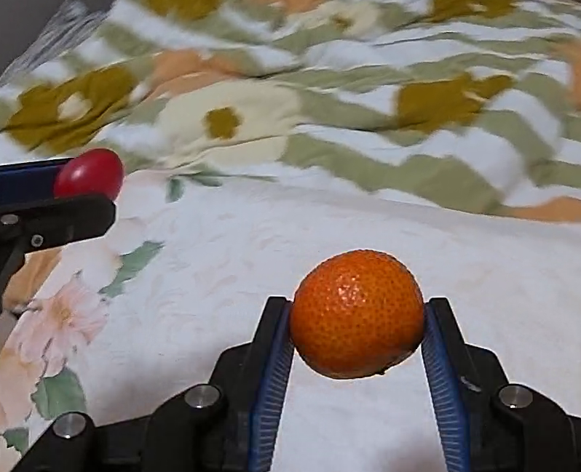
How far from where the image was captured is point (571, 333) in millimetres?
252

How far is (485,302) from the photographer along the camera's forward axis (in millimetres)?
284

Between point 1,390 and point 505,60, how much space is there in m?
0.919

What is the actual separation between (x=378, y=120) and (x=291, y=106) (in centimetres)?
15.3

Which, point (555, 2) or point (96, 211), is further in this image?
point (555, 2)

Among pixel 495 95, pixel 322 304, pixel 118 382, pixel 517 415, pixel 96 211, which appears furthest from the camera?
pixel 495 95

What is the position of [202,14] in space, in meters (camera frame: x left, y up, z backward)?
(0.223, 0.511, -0.949)

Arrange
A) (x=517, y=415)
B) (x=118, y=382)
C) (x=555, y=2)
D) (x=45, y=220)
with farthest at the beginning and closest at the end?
1. (x=555, y=2)
2. (x=118, y=382)
3. (x=45, y=220)
4. (x=517, y=415)

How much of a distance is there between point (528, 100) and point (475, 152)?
181 millimetres

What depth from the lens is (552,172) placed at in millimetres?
577

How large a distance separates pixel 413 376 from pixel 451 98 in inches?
21.26

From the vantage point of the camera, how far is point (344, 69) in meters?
0.815

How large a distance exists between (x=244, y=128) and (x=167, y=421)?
0.721 metres

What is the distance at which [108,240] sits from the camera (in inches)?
15.91

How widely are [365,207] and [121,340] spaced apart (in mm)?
227

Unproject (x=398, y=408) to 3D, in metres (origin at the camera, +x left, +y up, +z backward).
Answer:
(-0.063, -0.107, -0.255)

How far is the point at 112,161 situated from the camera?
18.0cm

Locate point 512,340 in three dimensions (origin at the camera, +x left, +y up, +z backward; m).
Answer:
(-0.143, -0.072, -0.262)

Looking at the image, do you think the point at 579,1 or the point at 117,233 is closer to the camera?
the point at 117,233

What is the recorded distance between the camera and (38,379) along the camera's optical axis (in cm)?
31.9

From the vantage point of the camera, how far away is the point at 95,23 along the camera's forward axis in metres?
1.190

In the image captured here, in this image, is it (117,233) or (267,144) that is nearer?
(117,233)

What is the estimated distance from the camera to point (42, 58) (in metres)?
1.078
